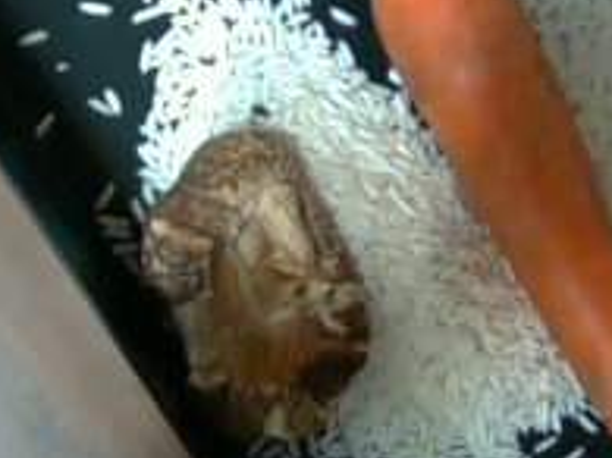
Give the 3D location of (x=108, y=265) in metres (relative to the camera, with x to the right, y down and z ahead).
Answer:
(-0.044, 0.008, 0.225)

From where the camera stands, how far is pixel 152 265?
208 mm

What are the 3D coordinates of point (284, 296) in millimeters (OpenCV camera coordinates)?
(-5, 14, 210)

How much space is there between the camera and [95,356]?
0.23 meters

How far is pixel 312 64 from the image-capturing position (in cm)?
23.6

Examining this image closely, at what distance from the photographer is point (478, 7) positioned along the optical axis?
21.6 centimetres

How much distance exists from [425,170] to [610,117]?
48 mm

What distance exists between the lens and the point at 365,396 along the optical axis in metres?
0.23

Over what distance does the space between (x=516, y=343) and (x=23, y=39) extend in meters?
0.13

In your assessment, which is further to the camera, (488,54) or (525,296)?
(525,296)

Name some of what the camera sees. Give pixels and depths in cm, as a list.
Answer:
- carrot (538, 214): 22.2 cm

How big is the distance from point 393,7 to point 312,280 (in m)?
0.06

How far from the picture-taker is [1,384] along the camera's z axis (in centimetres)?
22.3

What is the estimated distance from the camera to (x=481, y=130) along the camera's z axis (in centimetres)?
21.9

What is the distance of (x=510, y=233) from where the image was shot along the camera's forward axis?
0.23m
